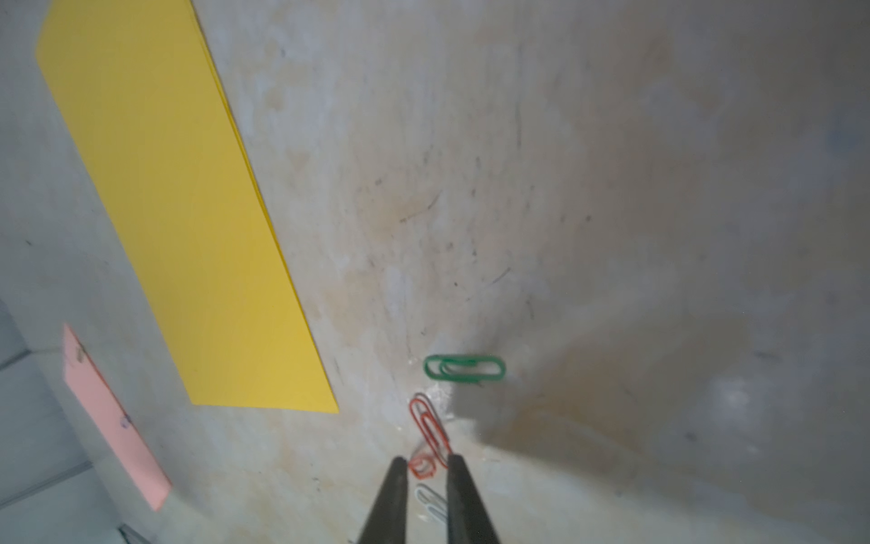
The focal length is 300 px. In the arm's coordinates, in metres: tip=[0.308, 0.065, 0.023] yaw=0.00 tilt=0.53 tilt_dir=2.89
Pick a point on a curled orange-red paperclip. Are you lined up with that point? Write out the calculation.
Curled orange-red paperclip: at (421, 463)
Where the gripper would land: (449, 435)
Offset right in the image ≈ -0.011 m
Offset up in the image ≈ -0.018 m
Image right, in the arm's axes = (cos(yaw), sin(yaw)) = (cos(0.00), sin(0.00)) = (1.000, 0.000)
Image up, in the arm's axes = (-sin(yaw), cos(yaw)) = (0.000, 1.000)
Move = offset right · image right + offset up · image up = -0.011 · (1.000, 0.000) + (-0.018) · (0.000, 1.000) = (-0.011, -0.018) m
New position = tip + move = (0.308, 0.065) + (-0.011, -0.018) = (0.297, 0.047) m
Distance to move = √((-0.011)² + (-0.018)²) = 0.021 m
Lined up (within 0.02 m)? 0.021 ≥ 0.02, so no
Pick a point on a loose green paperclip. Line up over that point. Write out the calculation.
Loose green paperclip: at (465, 368)
Where the gripper would land: (449, 435)
Offset right in the image ≈ 0.005 m
Offset up in the image ≈ 0.027 m
Image right, in the arm's axes = (cos(yaw), sin(yaw)) = (cos(0.00), sin(0.00)) = (1.000, 0.000)
Image up, in the arm's axes = (-sin(yaw), cos(yaw)) = (0.000, 1.000)
Move = offset right · image right + offset up · image up = 0.005 · (1.000, 0.000) + 0.027 · (0.000, 1.000) = (0.005, 0.027) m
New position = tip + move = (0.308, 0.065) + (0.005, 0.027) = (0.313, 0.092) m
Distance to move = √(0.005² + 0.027²) = 0.027 m
Lined up before moving (within 0.02 m)? 0.027 ≥ 0.02, so no
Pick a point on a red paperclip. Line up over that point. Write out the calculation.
Red paperclip: at (429, 426)
Where the gripper would land: (449, 435)
Offset right in the image ≈ -0.008 m
Offset up in the image ≈ 0.000 m
Image right, in the arm's axes = (cos(yaw), sin(yaw)) = (cos(0.00), sin(0.00)) = (1.000, 0.000)
Image up, in the arm's axes = (-sin(yaw), cos(yaw)) = (0.000, 1.000)
Move = offset right · image right + offset up · image up = -0.008 · (1.000, 0.000) + 0.000 · (0.000, 1.000) = (-0.008, 0.000) m
New position = tip + move = (0.308, 0.065) + (-0.008, 0.000) = (0.300, 0.065) m
Distance to move = √((-0.008)² + 0.000²) = 0.008 m
Lined up before moving (within 0.02 m)? 0.008 < 0.02, so yes
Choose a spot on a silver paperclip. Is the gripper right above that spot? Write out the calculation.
Silver paperclip: at (432, 506)
Where the gripper would land: (449, 435)
Offset right in the image ≈ -0.007 m
Offset up in the image ≈ -0.037 m
Image right, in the arm's axes = (cos(yaw), sin(yaw)) = (cos(0.00), sin(0.00)) = (1.000, 0.000)
Image up, in the arm's axes = (-sin(yaw), cos(yaw)) = (0.000, 1.000)
Move = offset right · image right + offset up · image up = -0.007 · (1.000, 0.000) + (-0.037) · (0.000, 1.000) = (-0.007, -0.037) m
New position = tip + move = (0.308, 0.065) + (-0.007, -0.037) = (0.301, 0.028) m
Distance to move = √((-0.007)² + (-0.037)²) = 0.038 m
Lined up (within 0.02 m)? 0.038 ≥ 0.02, so no
